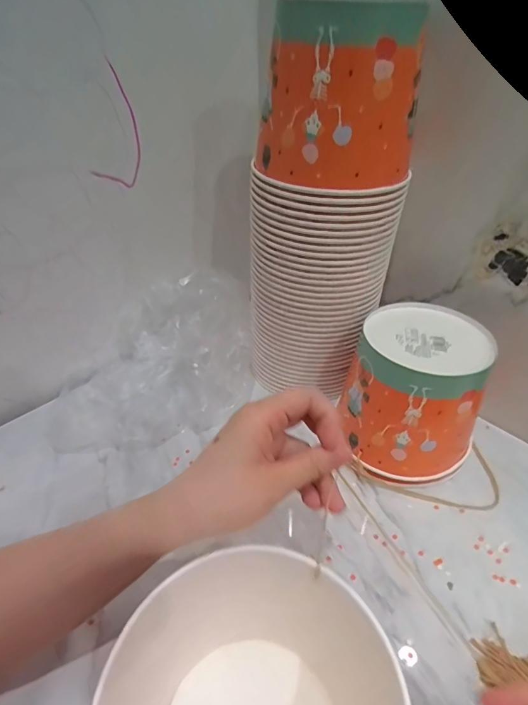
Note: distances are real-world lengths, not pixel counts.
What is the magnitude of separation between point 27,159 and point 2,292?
0.146m

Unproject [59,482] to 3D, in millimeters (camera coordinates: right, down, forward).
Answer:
(-239, 153, 470)

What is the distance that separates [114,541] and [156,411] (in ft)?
0.889

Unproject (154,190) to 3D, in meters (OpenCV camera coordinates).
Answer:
(-0.139, -0.204, 0.530)

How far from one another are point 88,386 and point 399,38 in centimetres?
50.3

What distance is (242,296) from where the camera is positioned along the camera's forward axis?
0.501 meters

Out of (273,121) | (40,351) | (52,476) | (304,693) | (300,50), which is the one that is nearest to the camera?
(304,693)

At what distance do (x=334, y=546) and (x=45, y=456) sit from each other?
13.63 inches

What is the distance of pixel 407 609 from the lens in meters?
0.366

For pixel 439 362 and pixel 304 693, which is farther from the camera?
pixel 439 362

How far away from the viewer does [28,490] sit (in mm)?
460

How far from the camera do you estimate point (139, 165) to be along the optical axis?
19.59 inches

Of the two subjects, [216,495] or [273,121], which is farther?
[273,121]

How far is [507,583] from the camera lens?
381 millimetres

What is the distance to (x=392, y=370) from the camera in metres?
0.405

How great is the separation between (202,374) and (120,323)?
0.531ft

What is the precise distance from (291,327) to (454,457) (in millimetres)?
233

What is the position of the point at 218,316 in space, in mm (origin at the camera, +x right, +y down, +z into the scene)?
(-54, -42, 490)

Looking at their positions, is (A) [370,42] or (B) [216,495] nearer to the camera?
(B) [216,495]

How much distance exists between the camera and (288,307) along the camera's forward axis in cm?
50.2

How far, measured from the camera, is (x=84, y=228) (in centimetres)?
48.5

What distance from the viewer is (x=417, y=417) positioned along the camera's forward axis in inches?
16.03

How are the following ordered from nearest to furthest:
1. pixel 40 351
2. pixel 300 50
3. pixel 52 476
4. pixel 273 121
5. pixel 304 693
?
pixel 304 693, pixel 300 50, pixel 273 121, pixel 52 476, pixel 40 351
